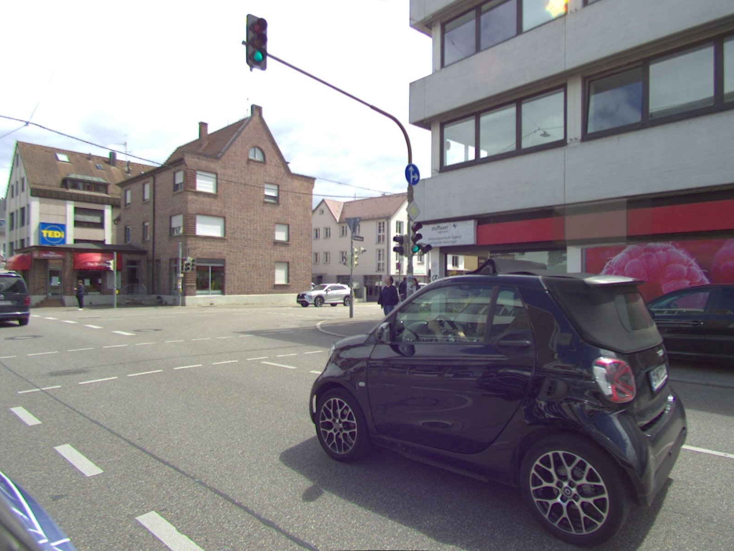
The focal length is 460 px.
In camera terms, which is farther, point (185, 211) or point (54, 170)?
point (54, 170)

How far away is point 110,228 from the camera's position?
1904 inches

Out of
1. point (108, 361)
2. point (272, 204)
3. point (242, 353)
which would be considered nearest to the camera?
point (108, 361)

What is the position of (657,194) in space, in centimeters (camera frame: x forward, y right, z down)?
(1121, 730, -198)

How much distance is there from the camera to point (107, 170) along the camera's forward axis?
52456mm

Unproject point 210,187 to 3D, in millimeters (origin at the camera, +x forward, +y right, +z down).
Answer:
(32293, -10818, -5971)

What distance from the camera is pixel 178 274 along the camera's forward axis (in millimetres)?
32234

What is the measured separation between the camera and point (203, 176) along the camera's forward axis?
32.0 metres

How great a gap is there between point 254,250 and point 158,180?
849 centimetres

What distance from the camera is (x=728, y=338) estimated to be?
2074 millimetres

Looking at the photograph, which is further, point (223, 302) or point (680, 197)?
point (223, 302)

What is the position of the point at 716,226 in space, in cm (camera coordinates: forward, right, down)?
(1008, 795, -109)

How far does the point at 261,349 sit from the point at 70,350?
4328 millimetres

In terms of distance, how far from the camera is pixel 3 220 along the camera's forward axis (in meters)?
61.2

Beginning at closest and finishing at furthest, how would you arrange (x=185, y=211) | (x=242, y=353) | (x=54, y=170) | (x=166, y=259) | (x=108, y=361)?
(x=108, y=361)
(x=242, y=353)
(x=185, y=211)
(x=166, y=259)
(x=54, y=170)

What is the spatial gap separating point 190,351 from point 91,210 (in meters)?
44.2

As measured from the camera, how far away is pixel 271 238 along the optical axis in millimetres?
35619

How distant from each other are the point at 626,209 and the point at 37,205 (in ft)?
163

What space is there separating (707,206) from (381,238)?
3492cm

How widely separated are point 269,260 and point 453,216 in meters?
22.6

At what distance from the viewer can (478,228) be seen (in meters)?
15.0

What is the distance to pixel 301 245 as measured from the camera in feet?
123

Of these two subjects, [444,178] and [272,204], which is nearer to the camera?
[444,178]
